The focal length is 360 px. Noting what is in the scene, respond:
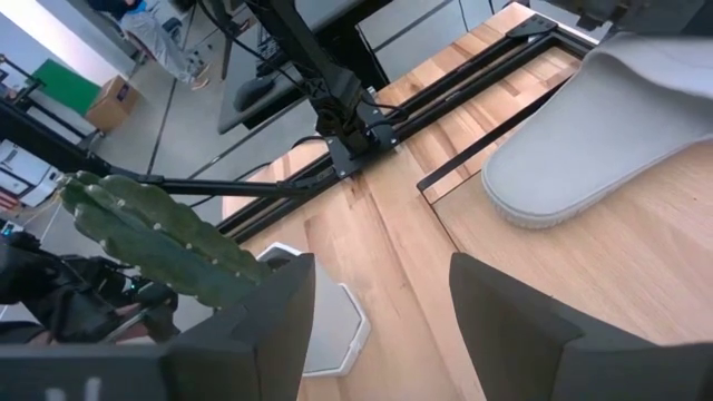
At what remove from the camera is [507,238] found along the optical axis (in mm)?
300

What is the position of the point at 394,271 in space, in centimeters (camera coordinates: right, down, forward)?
(5.8, 9.5, 51.7)

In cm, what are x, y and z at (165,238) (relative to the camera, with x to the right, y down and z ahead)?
(-14.9, 2.7, 28.4)

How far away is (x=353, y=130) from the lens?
0.629m

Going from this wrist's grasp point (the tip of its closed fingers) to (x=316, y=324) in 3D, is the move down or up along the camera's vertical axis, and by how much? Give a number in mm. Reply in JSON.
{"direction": "down", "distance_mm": 111}

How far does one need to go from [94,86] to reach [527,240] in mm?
7128

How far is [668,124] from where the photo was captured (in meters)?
0.251

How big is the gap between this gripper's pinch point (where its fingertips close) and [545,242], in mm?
223

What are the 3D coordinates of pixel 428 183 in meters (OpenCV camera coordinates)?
(0.119, -0.034, 0.577)

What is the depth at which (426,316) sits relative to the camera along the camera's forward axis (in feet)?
1.490

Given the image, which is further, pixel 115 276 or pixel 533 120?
pixel 115 276

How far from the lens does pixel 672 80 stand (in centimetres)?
23.8

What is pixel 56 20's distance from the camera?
5.247 meters

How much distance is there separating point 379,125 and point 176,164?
137.38 inches

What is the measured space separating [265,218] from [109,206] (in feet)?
1.528

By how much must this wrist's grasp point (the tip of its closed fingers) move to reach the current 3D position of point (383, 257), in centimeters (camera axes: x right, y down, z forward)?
(3.4, 6.1, 43.0)

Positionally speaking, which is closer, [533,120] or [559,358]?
[559,358]

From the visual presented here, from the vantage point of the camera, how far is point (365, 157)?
2.162 ft

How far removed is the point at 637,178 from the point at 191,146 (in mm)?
3959

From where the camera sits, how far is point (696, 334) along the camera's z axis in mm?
210

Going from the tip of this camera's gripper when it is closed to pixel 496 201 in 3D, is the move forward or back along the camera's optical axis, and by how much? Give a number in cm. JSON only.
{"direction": "forward", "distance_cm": 18.3}

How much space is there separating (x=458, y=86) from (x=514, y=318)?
0.664 meters

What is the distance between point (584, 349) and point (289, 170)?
0.766 meters

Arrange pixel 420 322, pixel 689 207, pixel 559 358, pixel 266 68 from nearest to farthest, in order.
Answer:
pixel 559 358 → pixel 689 207 → pixel 420 322 → pixel 266 68

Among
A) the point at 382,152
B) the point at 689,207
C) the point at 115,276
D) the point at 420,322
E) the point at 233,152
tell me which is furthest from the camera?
the point at 233,152

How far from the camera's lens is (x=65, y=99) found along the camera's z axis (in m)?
5.423
